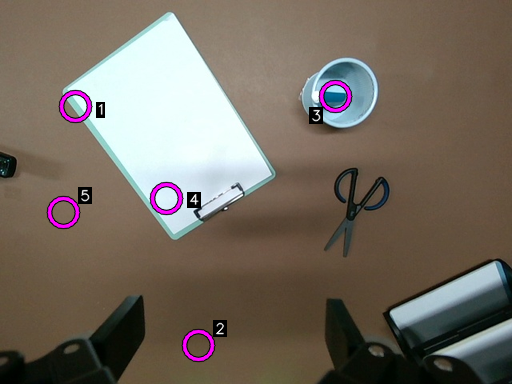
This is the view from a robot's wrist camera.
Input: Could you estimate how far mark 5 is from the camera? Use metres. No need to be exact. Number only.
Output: 0.55
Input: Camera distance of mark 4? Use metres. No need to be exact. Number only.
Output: 0.54
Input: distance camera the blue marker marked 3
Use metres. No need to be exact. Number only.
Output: 0.44
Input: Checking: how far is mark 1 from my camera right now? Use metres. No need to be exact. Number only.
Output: 0.51
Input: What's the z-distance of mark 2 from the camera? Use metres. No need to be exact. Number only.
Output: 0.61
